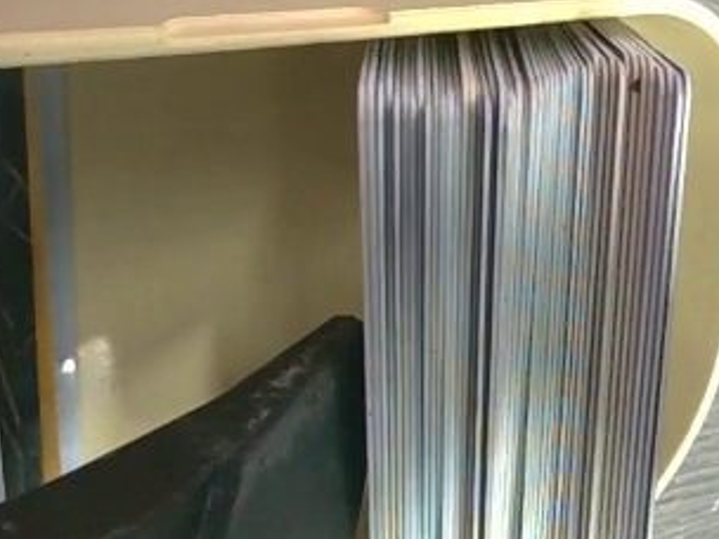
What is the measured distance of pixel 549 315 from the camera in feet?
0.420

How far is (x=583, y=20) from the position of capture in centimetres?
13.1

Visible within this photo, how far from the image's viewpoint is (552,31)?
0.132 m

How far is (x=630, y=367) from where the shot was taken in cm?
13.0

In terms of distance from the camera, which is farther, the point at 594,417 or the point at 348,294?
the point at 348,294

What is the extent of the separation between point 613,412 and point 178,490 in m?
0.066

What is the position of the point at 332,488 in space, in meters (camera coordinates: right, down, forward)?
(-0.002, 0.025, 0.123)

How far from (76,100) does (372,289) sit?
1.78 inches

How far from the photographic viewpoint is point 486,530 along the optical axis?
0.138 meters

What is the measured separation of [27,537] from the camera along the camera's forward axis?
76 mm

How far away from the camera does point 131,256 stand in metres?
0.148

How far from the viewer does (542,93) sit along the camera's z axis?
4.60 inches

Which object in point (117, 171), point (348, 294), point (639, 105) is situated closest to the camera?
point (639, 105)

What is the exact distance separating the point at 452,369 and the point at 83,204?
0.173 ft

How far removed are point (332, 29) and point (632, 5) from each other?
48 millimetres

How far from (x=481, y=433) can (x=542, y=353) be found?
0.013 metres

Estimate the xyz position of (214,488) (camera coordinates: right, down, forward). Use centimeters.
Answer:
(-1.1, 1.8, 8.9)

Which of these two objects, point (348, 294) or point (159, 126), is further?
point (348, 294)

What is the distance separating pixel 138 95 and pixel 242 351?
0.153 ft

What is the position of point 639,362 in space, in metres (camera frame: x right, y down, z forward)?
(0.036, 0.012, 0.129)

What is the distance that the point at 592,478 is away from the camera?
0.448 feet

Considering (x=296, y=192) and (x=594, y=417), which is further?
(x=296, y=192)

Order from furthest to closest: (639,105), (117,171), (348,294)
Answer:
(348,294), (117,171), (639,105)
